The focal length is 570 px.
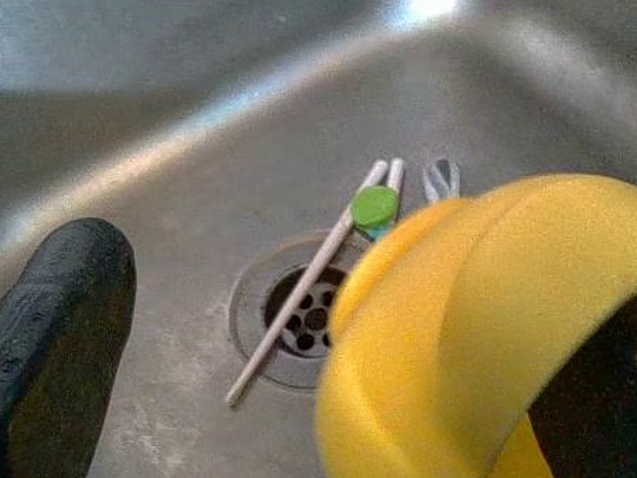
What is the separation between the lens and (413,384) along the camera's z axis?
3.26 inches

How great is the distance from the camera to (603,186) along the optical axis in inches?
3.27

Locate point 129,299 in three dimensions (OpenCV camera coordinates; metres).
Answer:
(-0.032, 0.010, 0.093)

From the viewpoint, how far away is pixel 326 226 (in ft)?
0.957

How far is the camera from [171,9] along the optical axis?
0.906ft

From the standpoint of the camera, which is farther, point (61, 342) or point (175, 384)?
point (175, 384)

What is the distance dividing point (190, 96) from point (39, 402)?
0.276 metres

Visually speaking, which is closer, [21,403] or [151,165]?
[21,403]

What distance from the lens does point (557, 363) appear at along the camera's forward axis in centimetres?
7.0

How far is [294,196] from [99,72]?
12.2 cm

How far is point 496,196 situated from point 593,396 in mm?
38

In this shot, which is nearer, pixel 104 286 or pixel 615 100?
pixel 104 286

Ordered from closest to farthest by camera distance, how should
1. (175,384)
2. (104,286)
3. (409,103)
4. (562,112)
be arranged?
(104,286), (175,384), (562,112), (409,103)

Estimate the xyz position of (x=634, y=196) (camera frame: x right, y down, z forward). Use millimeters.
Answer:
(44, -6, 81)

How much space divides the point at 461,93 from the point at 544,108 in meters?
0.043

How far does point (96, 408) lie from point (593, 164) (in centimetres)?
26.0

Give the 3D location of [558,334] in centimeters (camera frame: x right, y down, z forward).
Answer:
(2.9, 1.2, 6.9)

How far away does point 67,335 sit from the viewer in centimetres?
6.8

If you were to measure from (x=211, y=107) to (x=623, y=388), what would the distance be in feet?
0.942

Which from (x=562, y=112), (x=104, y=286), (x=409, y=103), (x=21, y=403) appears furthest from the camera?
(x=409, y=103)

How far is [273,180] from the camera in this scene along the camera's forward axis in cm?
30.8

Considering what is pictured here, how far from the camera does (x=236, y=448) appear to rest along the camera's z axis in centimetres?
24.5

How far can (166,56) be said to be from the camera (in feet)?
0.964
